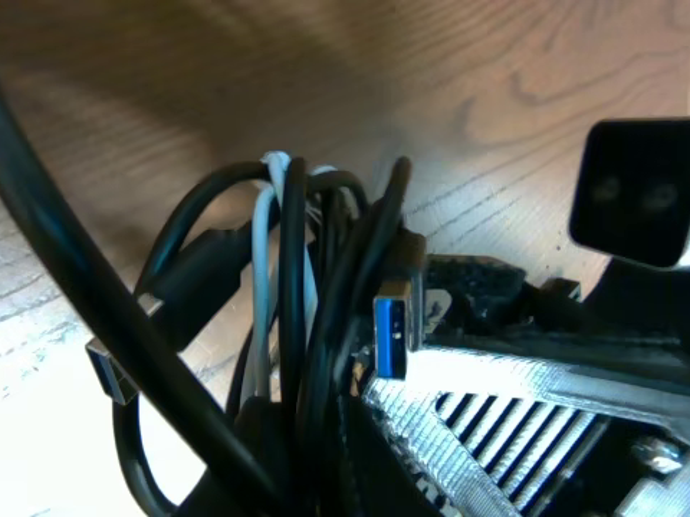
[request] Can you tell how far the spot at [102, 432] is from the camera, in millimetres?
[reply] 188 mm.
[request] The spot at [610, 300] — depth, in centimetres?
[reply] 15.2 cm.
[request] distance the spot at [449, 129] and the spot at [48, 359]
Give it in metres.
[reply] 0.259 m.
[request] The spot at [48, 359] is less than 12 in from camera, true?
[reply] Yes.
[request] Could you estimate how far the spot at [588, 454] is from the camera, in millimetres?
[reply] 103 mm.
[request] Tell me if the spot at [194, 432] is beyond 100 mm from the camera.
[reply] No.
